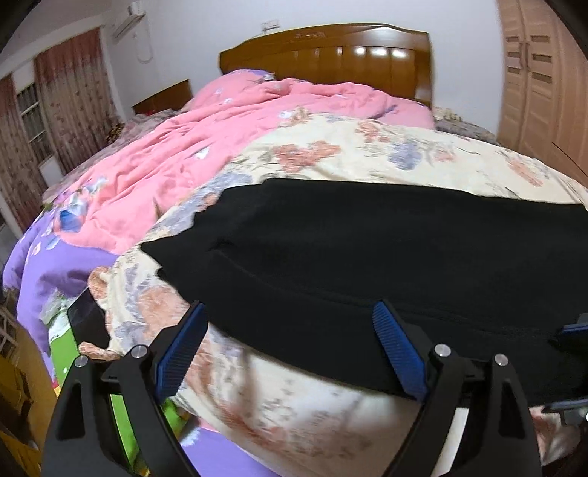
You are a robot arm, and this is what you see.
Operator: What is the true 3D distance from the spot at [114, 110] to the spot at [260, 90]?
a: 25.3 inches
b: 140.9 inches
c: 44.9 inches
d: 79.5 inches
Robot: b
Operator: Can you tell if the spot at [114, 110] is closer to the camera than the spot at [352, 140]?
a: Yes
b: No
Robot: b
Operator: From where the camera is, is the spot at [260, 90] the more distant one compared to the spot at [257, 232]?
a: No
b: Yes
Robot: b
